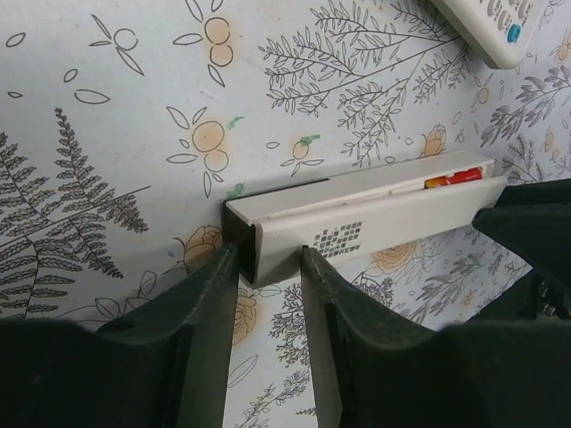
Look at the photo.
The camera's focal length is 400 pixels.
- Is pixel (286,359) or is pixel (151,25) the farther one from the camera? Answer in a sentence.
- Pixel (286,359) sits farther back.
- does pixel (228,222) sit closer to the lens than pixel (341,366) does
Yes or no?
- No
- Calculate the distance from pixel (406,72) to pixel (151,25). Measure in cm. Answer in a sentence.
- The distance is about 12.3 cm.
